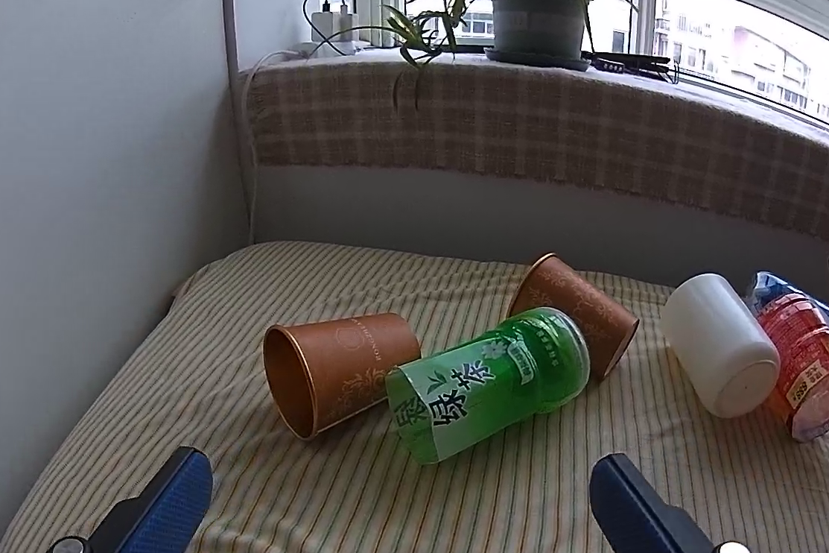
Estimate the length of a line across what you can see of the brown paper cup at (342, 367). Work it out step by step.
Real size ≈ 5.8 cm
Edge pixels: (338, 319), (348, 418)
Size in pixels = √((348 − 338)² + (418 − 319)²) = 100 px
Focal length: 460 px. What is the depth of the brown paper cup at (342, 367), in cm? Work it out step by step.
Depth = focal length × real size ÷ size in pixels = 460 × 5.8 ÷ 100 = 26.7 cm
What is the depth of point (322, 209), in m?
0.589
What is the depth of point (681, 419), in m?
0.278
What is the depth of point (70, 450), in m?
0.264
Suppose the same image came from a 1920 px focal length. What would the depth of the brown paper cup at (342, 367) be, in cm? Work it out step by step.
Depth = focal length × real size ÷ size in pixels = 1920 × 5.8 ÷ 100 = 111.4 cm
